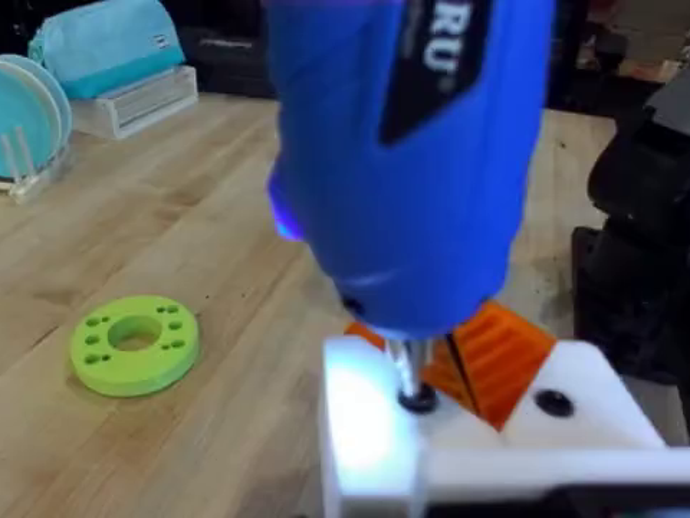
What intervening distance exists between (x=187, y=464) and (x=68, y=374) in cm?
11.9

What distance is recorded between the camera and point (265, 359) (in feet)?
1.274

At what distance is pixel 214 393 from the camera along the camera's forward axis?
0.358 m

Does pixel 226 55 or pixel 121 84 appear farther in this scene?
pixel 226 55

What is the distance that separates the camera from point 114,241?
495 millimetres

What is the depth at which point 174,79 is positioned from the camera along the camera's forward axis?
0.768 m

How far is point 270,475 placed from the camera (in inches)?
12.31

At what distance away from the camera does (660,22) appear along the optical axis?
1699 millimetres

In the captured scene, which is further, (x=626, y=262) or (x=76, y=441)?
(x=626, y=262)

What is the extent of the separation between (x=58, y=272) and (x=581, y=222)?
53.8 cm

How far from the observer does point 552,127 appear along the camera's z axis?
82.9 cm

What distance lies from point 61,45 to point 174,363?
0.483 m

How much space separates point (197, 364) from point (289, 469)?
0.109 metres

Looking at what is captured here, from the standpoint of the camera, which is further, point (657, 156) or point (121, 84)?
point (121, 84)

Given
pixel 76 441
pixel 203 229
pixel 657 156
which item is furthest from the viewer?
pixel 203 229

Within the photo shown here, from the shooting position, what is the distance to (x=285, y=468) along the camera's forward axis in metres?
0.317

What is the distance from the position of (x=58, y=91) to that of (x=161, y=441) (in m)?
0.431

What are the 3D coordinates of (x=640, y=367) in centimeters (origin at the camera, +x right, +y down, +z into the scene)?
(22.0, 8.1, 40.9)

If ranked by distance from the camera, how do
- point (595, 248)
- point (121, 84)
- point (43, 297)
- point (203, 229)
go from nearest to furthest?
point (43, 297)
point (595, 248)
point (203, 229)
point (121, 84)

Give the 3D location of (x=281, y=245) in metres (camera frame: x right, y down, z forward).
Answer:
(-0.063, -0.013, 0.513)

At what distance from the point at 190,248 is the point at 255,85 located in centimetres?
43.2

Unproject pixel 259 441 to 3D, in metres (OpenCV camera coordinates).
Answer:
(-0.055, 0.117, 0.331)

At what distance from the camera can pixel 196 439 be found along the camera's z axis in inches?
12.89
